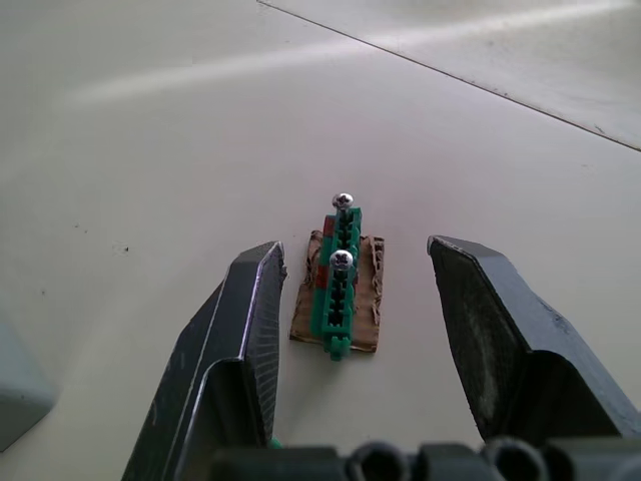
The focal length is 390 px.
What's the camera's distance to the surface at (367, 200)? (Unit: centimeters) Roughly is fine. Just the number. 15
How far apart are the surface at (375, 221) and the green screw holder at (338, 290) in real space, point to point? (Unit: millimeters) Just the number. 39
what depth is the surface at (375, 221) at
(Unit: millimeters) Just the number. 141
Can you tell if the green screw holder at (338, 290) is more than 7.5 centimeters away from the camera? yep
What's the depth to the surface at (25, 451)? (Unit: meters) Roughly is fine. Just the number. 0.11
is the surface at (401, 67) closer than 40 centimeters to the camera yep
